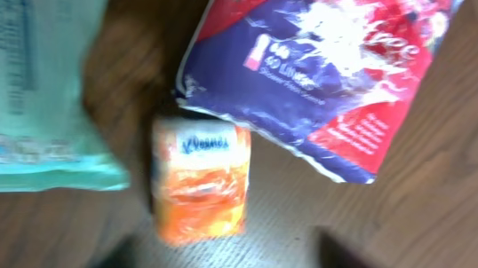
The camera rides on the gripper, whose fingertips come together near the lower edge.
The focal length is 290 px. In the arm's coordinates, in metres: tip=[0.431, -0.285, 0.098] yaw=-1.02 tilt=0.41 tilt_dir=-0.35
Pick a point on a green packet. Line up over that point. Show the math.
Green packet: at (29, 147)
Spot straight below the gripper: (180, 192)
Offset right in the picture ≈ -0.072 m
Offset up in the picture ≈ 0.026 m
Picture right, in the arm's axes = (cos(yaw), sin(yaw)) = (cos(-1.02), sin(-1.02)) = (0.523, -0.852)
Picture up, in the arm's axes = (-sin(yaw), cos(yaw)) = (0.852, 0.523)
Move = offset right * picture right + offset up * picture up = -0.072 * (0.523, -0.852) + 0.026 * (0.852, 0.523) = (-0.016, 0.075) m
New position = tip + move = (0.431, -0.285) + (-0.016, 0.075) = (0.415, -0.210) m
Distance to move = sqrt((-0.016)^2 + 0.075^2) = 0.077 m
Lined up already (within 0.02 m)? 0.077 >= 0.02, so no
